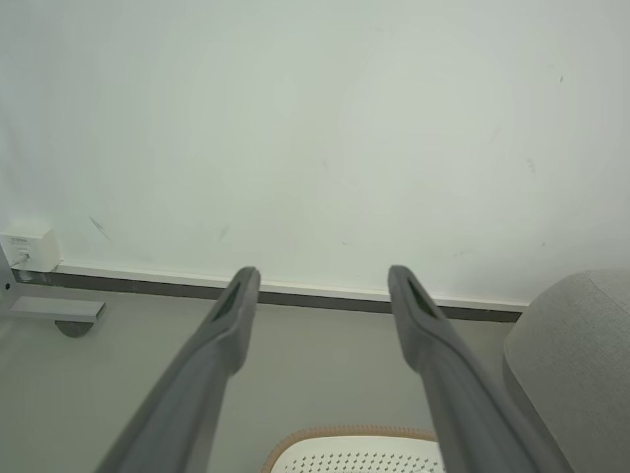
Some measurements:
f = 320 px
Looking through the camera, point (547, 192) is about 708 millimeters away.
The range from the camera to point (188, 287) is 786 millimeters.
The z-distance from the camera to point (11, 439) is 472 millimeters.
Point (352, 281) is farther from the camera than point (281, 50) by 244 millimeters.
The estimated depth of point (400, 65) from the camera is 579 millimeters.
A string stretched from point (547, 192) to point (281, 50) would measure 634 millimeters.
The camera sees point (626, 52) at a depth of 574 millimeters.
